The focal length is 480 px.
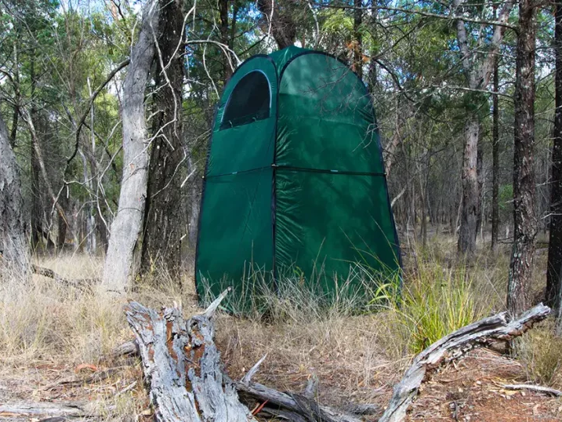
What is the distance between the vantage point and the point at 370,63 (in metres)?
7.61

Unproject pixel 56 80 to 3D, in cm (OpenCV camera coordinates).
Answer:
(-600, -348, 1290)

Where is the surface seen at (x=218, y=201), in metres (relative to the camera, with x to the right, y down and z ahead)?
(-0.77, -0.11, 5.91)

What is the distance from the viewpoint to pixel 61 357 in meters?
3.61

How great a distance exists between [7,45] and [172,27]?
850cm

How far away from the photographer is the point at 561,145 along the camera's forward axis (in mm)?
4546

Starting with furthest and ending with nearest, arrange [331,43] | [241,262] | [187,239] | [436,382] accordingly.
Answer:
1. [187,239]
2. [331,43]
3. [241,262]
4. [436,382]

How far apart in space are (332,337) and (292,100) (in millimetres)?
2684

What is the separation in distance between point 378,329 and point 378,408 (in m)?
1.24

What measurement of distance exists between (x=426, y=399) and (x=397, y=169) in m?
5.99

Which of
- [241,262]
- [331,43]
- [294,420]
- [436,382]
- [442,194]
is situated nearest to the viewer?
[294,420]

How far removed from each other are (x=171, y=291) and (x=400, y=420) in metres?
3.69

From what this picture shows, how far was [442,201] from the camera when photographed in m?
31.9

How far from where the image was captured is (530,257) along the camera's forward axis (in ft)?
11.4

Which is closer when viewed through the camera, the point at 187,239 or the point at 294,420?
the point at 294,420

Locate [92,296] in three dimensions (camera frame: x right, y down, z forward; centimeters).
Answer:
(-187, 85, 478)

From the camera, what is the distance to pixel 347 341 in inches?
149

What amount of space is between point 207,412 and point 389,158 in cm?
629

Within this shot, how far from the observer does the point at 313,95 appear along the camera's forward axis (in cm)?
548

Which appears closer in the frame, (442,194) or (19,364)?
(19,364)

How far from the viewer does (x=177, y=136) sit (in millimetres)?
6323

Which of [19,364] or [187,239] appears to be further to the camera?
[187,239]

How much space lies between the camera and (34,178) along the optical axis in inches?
553
